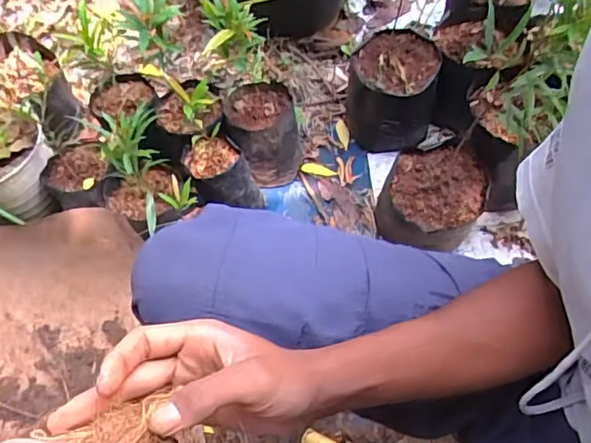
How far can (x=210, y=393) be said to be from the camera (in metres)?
0.31

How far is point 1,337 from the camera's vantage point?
87.1 cm

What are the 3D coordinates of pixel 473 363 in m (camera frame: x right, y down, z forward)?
(0.125, 0.100, 0.388)

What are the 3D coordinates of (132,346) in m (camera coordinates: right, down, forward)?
(-0.094, 0.073, 0.320)

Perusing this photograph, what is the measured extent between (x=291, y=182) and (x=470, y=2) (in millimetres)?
428

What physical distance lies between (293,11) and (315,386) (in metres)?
0.87

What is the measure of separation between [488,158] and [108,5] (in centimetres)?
89.2

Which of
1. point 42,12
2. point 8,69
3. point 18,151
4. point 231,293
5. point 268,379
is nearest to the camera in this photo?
point 268,379

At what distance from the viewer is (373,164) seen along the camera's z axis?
3.154 feet

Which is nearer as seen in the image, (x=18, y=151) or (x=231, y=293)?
(x=231, y=293)

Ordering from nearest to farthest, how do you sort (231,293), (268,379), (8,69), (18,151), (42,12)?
(268,379) → (231,293) → (18,151) → (8,69) → (42,12)

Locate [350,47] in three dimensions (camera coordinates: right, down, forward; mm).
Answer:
(108, -339, 1070)

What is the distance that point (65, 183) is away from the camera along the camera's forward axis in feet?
2.79

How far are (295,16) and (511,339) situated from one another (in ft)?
2.75

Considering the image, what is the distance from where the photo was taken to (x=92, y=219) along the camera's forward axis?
0.81 metres

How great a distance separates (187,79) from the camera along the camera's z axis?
109.8 cm

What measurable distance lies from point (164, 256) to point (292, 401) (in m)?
0.15

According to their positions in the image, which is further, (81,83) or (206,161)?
(81,83)

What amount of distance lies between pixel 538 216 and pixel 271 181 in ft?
1.89

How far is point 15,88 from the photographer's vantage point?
98.7cm

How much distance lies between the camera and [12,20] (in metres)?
1.24

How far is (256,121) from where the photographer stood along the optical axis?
90.4 centimetres

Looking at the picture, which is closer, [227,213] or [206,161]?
[227,213]
